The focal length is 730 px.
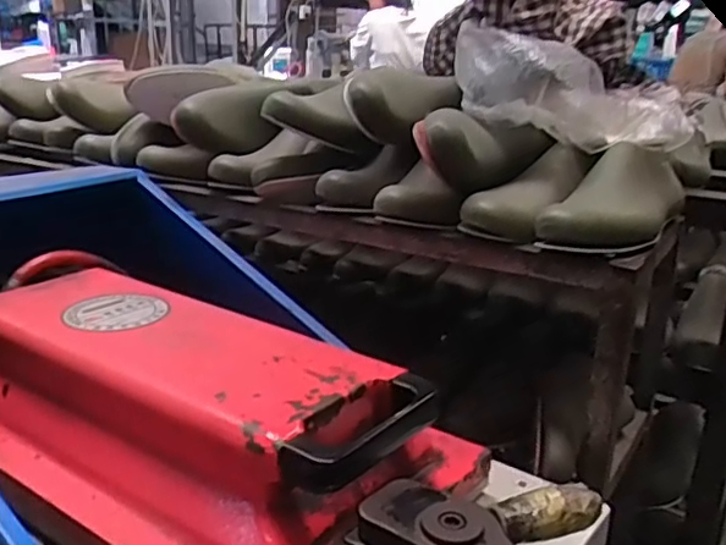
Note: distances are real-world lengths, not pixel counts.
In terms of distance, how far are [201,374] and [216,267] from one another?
0.304m

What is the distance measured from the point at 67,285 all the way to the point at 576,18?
629 mm

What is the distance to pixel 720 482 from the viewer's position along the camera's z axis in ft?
3.209

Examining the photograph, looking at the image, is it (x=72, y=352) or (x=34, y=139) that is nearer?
(x=72, y=352)

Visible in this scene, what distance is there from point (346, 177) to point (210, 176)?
0.637 feet

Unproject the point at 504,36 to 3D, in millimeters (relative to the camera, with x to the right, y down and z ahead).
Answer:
(149, -250, 776)

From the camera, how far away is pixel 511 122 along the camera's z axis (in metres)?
0.793

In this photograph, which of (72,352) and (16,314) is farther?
(16,314)

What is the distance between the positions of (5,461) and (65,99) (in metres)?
0.623

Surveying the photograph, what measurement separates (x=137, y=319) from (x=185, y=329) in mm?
50

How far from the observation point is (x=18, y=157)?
1.163 metres

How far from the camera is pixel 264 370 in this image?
59.0 cm

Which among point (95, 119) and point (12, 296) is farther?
point (95, 119)

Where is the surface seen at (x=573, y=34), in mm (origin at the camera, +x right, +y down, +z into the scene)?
(230, -259, 798)

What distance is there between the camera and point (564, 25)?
0.813m

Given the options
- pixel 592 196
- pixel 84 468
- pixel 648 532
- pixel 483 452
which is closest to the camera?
pixel 84 468

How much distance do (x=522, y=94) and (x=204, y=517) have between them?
0.524 meters

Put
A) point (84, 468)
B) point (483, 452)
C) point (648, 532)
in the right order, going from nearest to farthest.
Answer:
point (84, 468) → point (483, 452) → point (648, 532)

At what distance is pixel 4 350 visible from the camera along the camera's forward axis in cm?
68.1

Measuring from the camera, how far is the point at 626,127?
807 millimetres

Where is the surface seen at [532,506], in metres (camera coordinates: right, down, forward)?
(0.123, 0.170, 0.531)

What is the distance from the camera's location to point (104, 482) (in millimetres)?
576

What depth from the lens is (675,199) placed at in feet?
2.564
